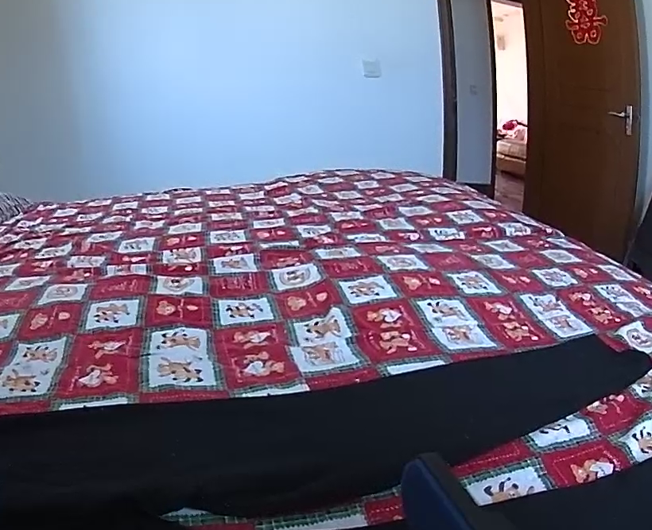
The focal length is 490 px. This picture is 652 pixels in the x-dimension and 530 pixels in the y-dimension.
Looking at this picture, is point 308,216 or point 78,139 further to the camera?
point 78,139

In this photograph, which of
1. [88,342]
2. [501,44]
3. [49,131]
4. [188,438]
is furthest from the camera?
[501,44]

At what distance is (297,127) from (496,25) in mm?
3205

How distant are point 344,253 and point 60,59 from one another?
80.01 inches

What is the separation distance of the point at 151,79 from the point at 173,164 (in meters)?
0.464

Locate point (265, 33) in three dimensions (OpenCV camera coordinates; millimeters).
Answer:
(-250, -1208, 2330)

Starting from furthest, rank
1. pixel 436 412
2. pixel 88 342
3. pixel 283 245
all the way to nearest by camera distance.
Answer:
pixel 283 245, pixel 88 342, pixel 436 412

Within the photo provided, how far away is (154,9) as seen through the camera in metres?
2.126

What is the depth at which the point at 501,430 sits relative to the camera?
444 millimetres

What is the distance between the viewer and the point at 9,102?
202.7 centimetres

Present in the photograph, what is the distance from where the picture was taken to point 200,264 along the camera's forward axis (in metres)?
0.865

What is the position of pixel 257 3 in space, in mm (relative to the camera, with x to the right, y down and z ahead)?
(-273, -1366, 2266)

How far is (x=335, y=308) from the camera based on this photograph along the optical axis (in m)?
0.697

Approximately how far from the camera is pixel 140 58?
2.186 m

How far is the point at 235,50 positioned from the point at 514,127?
11.185 ft

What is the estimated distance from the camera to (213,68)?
7.601ft

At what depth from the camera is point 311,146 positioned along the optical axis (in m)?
2.586

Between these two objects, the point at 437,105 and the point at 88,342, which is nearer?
the point at 88,342

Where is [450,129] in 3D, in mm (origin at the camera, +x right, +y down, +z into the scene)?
(775, -803, 2791)

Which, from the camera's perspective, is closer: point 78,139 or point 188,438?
point 188,438

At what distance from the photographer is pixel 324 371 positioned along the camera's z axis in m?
0.553

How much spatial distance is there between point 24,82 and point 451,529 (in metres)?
2.661

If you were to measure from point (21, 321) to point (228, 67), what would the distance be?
2.038 meters
